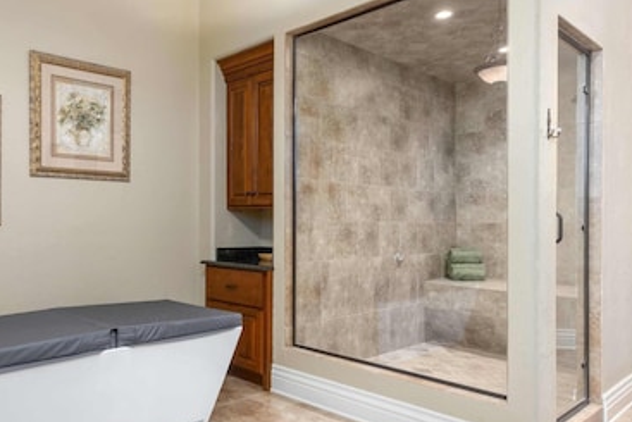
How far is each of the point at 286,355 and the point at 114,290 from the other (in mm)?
1325

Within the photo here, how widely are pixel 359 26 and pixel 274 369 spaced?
237 centimetres

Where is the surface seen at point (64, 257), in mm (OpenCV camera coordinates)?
(-1705, 315, 3245)

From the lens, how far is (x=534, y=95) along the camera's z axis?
249 cm

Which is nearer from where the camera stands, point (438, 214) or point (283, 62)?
point (283, 62)

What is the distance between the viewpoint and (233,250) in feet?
13.0

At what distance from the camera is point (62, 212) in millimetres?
3243

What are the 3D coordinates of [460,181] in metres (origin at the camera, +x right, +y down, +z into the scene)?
(1.10, -0.22, 4.20)

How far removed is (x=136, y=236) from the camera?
3674mm

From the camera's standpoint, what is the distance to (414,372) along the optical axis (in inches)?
118

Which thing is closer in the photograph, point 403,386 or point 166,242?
point 403,386

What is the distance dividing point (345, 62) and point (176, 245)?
1897mm

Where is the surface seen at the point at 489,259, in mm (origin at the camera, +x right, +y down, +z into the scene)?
(1068, 309, 3386)

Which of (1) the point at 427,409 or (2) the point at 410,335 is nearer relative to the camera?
(1) the point at 427,409

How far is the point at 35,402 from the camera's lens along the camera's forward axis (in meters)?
1.96

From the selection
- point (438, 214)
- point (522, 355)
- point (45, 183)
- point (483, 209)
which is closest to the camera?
point (522, 355)

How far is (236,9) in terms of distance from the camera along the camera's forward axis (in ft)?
12.6

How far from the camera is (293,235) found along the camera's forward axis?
3555mm

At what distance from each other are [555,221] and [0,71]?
324 centimetres

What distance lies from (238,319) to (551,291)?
5.07 ft

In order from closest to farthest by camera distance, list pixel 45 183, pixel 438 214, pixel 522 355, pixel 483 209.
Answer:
pixel 522 355, pixel 45 183, pixel 483 209, pixel 438 214

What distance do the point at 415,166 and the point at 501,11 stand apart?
179 centimetres

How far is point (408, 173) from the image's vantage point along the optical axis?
14.6 ft
